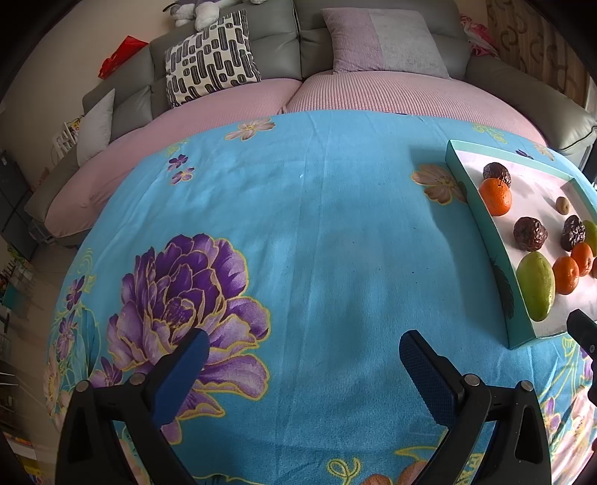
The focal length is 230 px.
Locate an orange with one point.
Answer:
(495,196)

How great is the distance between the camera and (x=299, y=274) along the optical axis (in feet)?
0.55

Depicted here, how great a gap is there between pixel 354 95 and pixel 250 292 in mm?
462

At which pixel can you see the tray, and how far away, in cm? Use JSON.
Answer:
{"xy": [484, 230], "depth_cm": 14.9}

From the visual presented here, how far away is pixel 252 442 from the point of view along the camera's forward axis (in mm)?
105

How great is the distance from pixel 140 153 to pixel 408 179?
675mm

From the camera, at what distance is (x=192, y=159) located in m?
0.31

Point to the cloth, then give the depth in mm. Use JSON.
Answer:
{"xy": [298, 223], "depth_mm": 197}

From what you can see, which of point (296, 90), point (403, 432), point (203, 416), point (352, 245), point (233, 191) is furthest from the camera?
point (296, 90)

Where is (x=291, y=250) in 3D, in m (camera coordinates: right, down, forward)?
(-0.008, -0.010, 0.181)

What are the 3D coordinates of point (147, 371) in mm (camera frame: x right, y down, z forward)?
(-125, 87, 139)

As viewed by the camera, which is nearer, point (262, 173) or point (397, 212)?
point (397, 212)

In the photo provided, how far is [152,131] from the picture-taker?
20.73 inches

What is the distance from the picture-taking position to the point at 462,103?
329mm

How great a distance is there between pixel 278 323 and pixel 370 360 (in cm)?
6.5

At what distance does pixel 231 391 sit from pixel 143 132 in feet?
2.88

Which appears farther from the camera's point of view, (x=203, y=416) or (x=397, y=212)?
(x=397, y=212)

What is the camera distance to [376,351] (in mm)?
129

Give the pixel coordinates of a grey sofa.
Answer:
(275, 55)

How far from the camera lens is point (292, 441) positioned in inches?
4.09

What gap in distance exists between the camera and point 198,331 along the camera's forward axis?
9.7 centimetres
